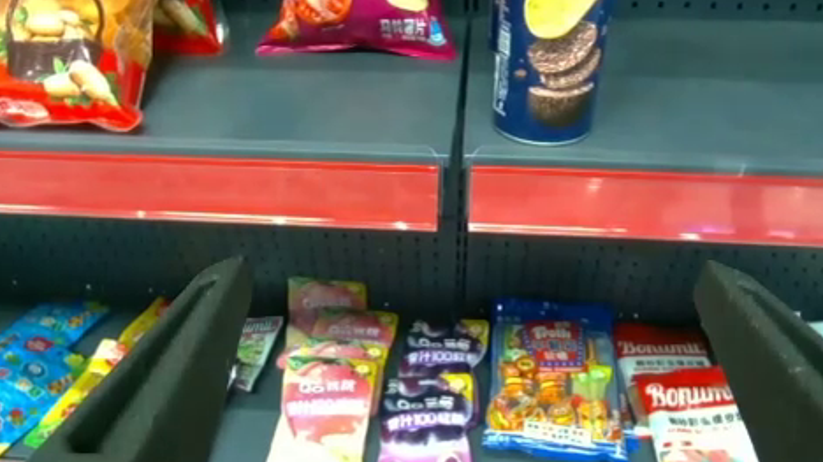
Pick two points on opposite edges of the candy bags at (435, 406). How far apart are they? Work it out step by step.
True span ≈ 11.7 cm
Endpoints: (382, 401), (476, 410)
Apparent span = sqrt((476 - 382)^2 + (410 - 401)^2) = 94 px
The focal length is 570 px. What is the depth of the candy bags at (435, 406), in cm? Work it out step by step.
Depth = focal length * true span / apparent span = 570 * 11.7 / 94 = 70.9 cm
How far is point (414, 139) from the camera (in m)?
0.363
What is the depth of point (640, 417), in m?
0.679
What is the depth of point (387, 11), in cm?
45.4
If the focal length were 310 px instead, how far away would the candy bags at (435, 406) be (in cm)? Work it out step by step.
Depth = focal length * true span / apparent span = 310 * 11.7 / 94 = 38.6 cm
